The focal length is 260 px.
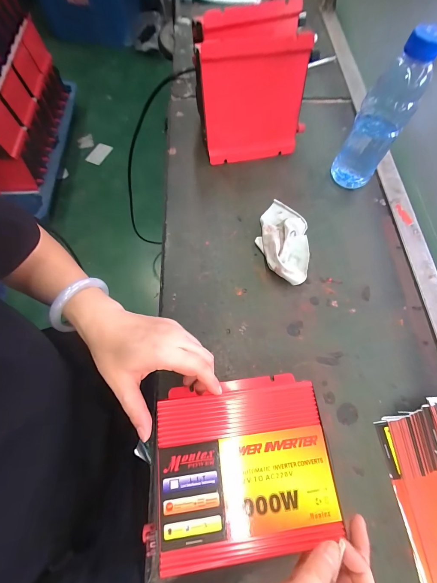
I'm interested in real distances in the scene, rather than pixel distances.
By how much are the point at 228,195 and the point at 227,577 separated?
1.702ft

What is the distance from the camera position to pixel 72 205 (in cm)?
134.5

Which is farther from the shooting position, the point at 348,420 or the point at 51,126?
the point at 51,126

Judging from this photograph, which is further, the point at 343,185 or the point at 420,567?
the point at 343,185

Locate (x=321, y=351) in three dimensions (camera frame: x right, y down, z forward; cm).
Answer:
(14.7, 8.4, 36.3)

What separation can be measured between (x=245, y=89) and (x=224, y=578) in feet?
2.067

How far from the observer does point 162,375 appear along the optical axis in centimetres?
35.6

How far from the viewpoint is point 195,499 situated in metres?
0.245

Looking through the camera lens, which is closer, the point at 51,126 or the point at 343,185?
the point at 343,185

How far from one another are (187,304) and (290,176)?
310 mm

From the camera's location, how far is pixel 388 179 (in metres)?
0.487

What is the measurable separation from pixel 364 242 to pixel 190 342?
13.50 inches

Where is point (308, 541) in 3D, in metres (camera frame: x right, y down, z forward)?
(0.082, 0.226, 0.230)

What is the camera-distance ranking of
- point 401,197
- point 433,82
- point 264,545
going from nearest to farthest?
point 264,545 → point 401,197 → point 433,82

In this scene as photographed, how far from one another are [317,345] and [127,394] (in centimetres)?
25.6

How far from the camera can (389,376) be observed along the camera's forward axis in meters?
0.343

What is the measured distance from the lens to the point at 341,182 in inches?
18.94

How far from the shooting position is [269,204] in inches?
18.08

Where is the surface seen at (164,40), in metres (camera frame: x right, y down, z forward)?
(-0.187, -0.892, 0.950)

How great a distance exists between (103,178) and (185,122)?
994 millimetres

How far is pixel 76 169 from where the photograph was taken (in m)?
1.397

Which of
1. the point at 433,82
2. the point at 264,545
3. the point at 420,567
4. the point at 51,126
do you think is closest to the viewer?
the point at 264,545

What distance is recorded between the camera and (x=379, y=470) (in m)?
0.303
